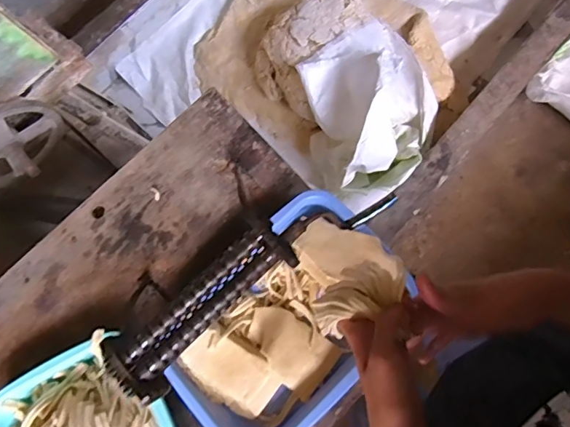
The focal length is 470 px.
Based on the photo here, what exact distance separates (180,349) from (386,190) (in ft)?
3.113

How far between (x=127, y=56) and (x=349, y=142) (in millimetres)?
824

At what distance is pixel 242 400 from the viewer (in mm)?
656

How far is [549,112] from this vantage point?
147.0 cm

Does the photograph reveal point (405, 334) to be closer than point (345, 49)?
Yes

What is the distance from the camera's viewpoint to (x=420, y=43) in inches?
56.74

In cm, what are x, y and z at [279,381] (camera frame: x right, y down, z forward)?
(-0.2, 21.1, 64.8)

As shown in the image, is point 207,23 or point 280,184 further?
point 207,23

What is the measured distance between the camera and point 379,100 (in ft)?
4.449

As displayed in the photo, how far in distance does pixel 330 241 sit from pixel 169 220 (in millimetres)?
244

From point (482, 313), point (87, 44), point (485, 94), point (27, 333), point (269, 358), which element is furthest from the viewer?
point (87, 44)

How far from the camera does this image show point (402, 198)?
1.284 meters

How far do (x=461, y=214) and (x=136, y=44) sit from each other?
3.910 feet

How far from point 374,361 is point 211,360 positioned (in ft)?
0.984

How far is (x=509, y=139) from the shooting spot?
1501 millimetres

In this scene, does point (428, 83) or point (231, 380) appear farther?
point (428, 83)

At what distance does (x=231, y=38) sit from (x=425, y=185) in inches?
33.38

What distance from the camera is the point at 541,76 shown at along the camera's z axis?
4.398 feet

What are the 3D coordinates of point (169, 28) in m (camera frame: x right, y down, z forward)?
(-0.393, -0.643, 1.616)

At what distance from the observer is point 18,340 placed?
29.13 inches

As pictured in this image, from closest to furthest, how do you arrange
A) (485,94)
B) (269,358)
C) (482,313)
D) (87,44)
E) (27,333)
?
(482,313) → (269,358) → (27,333) → (485,94) → (87,44)

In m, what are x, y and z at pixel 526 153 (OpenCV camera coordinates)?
(0.810, -0.200, 1.496)

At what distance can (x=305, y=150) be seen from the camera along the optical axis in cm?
153.8
